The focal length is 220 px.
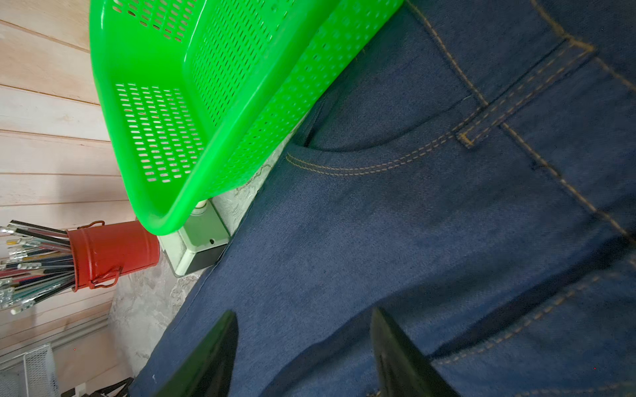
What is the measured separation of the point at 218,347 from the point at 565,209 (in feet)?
0.543

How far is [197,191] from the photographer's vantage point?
151 mm

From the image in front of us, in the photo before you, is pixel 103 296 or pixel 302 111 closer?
pixel 302 111

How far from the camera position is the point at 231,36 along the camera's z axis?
24.5cm

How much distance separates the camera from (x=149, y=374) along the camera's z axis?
47.0 centimetres

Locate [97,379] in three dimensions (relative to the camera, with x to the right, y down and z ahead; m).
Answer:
(-0.617, 0.507, 0.656)

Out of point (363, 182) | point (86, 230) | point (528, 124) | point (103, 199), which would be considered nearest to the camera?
point (528, 124)

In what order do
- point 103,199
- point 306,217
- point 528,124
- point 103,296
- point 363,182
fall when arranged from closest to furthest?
point 528,124, point 363,182, point 306,217, point 103,199, point 103,296

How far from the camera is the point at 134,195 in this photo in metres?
0.213

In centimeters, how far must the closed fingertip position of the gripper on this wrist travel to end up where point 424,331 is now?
10.4

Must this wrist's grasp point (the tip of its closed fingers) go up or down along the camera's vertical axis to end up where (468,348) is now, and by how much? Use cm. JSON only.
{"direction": "down", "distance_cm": 3.6}

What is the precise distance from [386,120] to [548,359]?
0.154m

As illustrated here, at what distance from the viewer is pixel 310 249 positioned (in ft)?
0.679

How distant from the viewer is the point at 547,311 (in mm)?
115

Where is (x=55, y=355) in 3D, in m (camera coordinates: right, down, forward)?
(-0.715, 0.427, 0.634)

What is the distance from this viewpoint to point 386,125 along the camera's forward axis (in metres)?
0.162

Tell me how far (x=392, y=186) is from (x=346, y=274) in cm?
7.9

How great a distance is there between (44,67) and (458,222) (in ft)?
1.551

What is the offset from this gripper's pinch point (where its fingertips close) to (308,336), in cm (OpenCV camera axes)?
(0.1, 7.5, 11.7)

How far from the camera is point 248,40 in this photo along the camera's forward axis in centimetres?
23.1

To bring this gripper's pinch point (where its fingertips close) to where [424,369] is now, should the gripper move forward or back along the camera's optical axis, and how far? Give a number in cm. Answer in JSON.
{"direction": "back", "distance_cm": 3.2}

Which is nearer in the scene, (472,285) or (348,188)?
(472,285)

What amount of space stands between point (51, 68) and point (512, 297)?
507mm

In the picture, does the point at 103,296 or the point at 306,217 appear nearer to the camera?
the point at 306,217

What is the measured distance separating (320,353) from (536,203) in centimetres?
19.2

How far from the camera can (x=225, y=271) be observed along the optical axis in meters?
0.284

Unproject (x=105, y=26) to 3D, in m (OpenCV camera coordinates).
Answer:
(-0.215, -0.170, 0.239)
